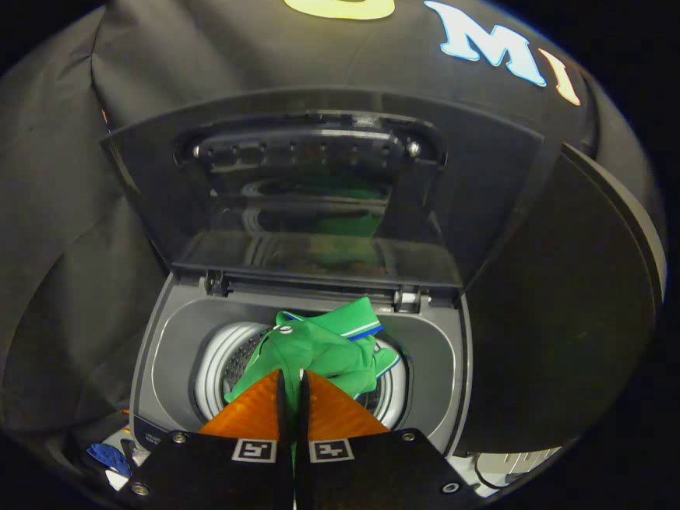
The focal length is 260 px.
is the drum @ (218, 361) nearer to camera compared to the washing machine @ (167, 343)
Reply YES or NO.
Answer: NO
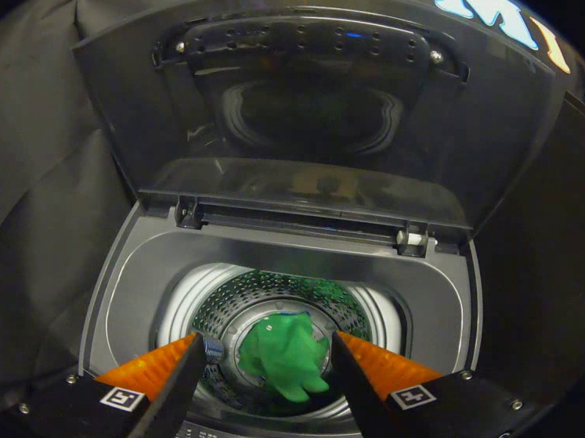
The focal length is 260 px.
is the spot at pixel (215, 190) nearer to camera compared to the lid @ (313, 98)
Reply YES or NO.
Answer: NO
